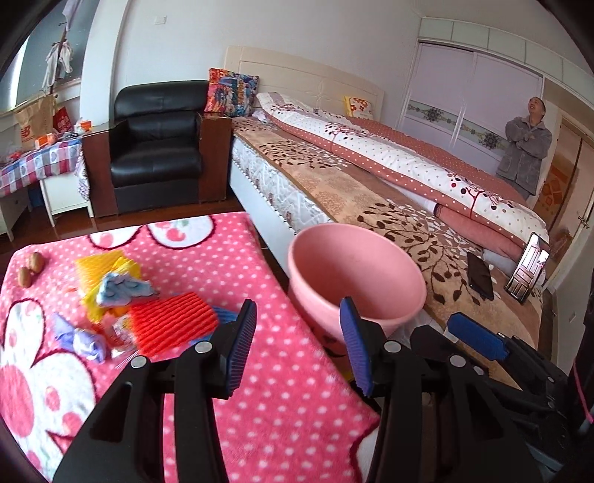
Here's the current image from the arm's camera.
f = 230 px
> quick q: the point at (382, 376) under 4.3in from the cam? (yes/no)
Yes
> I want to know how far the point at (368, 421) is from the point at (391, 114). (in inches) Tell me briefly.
The Euclidean distance from the point at (368, 421) to the point at (391, 114) measures 120.6in.
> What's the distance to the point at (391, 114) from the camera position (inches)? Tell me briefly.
Relative to the camera, the point at (391, 114) sits at a depth of 93.4in.
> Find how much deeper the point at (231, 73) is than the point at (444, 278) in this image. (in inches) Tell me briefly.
Measured from the camera, the point at (231, 73) sits behind the point at (444, 278) by 35.6in.
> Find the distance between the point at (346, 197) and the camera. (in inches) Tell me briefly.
The point at (346, 197) has a depth from the camera of 23.0in.
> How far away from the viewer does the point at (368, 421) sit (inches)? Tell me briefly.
The estimated depth of the point at (368, 421) from the camera is 6.6in.
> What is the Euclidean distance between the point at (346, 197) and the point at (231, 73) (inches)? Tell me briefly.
A string stretched from the point at (346, 197) to the point at (231, 73) would measure 57.5in.
